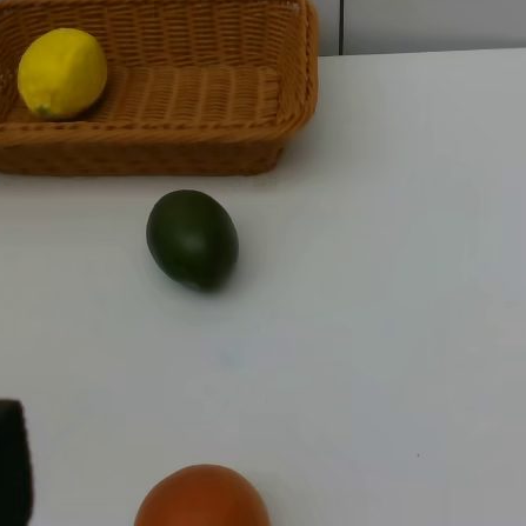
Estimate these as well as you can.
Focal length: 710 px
30 mm: is the green fruit at (192, 238) wider than that?
(a) No
(b) Yes
(b)
what depth is the green fruit at (192, 238) at
(a) 458 mm
(b) 219 mm
(a)
Which is closest to the camera between the lemon and the orange-red fruit at (204, 498)?
(a) the lemon
(b) the orange-red fruit
(b)
